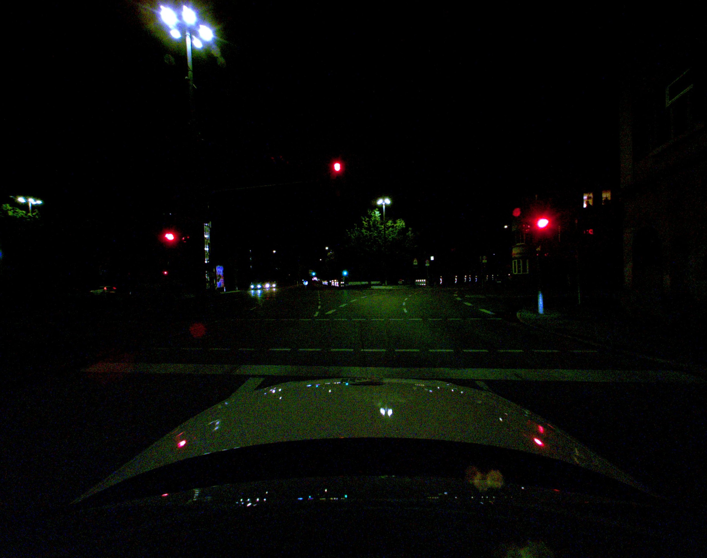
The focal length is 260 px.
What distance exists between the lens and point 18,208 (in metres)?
28.9

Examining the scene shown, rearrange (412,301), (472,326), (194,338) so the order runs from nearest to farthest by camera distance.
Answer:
(194,338) < (472,326) < (412,301)

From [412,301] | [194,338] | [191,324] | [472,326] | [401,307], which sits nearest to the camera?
[194,338]

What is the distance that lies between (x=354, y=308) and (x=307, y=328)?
17.6ft

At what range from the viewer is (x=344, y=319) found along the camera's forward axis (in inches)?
385

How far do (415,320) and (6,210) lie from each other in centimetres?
4613

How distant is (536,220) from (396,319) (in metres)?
25.7

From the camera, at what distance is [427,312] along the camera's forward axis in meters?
11.3

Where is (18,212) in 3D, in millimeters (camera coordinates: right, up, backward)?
(-38053, 7129, -29595)

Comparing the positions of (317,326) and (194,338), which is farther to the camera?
(317,326)

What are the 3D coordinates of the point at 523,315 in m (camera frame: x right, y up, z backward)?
(5.94, -1.36, -9.55)

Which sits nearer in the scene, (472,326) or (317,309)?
(472,326)

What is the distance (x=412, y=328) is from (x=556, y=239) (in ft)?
19.7

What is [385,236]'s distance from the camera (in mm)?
38067

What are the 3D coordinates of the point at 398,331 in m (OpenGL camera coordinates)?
(1.14, -1.52, -7.51)

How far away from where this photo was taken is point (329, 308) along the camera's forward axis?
45.5 feet

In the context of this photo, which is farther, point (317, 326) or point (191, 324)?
point (191, 324)

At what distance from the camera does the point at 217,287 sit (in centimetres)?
4076

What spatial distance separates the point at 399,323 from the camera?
28.8 feet

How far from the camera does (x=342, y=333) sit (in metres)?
7.58

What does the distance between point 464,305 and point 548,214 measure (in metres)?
21.2

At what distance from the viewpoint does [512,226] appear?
29879mm

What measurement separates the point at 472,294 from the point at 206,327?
17609 mm
